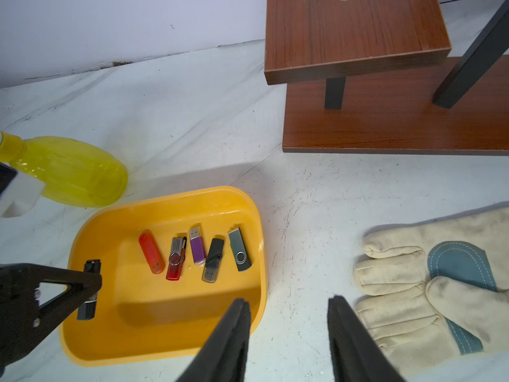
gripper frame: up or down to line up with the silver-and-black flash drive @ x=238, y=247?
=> down
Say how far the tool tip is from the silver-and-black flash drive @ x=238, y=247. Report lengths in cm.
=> about 21.4 cm
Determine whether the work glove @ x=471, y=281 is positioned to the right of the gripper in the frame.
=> yep
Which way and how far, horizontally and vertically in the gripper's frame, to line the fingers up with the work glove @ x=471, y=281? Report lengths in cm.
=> right by 21.8 cm, down by 11.8 cm
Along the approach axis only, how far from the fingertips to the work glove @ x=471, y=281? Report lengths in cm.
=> about 11.9 cm
